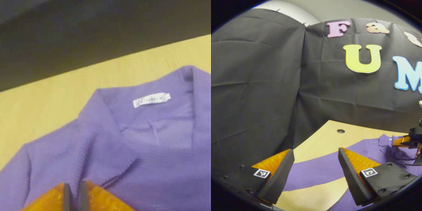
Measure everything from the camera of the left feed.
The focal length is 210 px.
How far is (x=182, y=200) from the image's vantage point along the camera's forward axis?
0.156 metres

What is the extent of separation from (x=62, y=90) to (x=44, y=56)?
0.326 ft

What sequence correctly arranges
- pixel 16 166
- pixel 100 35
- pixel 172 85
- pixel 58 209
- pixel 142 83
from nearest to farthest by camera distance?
1. pixel 58 209
2. pixel 16 166
3. pixel 172 85
4. pixel 142 83
5. pixel 100 35

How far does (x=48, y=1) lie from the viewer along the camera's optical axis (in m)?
0.310

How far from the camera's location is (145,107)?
26.7 centimetres

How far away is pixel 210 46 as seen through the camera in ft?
1.036

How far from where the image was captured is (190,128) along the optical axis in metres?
0.222

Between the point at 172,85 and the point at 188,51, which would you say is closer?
the point at 172,85

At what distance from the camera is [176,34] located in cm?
34.8

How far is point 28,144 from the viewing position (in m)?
0.271

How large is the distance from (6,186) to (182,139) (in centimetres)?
22.1

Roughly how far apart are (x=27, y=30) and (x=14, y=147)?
0.851 ft

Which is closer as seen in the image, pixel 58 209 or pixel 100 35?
pixel 58 209

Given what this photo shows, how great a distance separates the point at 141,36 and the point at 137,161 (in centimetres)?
26.5

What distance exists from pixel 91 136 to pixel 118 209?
0.420 ft

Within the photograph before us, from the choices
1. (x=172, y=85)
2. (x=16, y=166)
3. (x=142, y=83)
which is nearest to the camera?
(x=16, y=166)

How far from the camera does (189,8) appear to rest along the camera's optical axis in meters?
0.303

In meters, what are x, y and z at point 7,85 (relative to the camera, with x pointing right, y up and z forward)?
(-0.257, 0.057, 0.482)

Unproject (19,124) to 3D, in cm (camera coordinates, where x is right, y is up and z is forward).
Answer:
(-15.8, -4.3, 34.8)

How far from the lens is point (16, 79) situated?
0.463 m

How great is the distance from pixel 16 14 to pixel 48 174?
0.334 m

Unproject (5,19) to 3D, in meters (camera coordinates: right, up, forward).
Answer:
(-0.198, 0.199, 0.336)

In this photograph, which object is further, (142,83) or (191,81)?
(142,83)
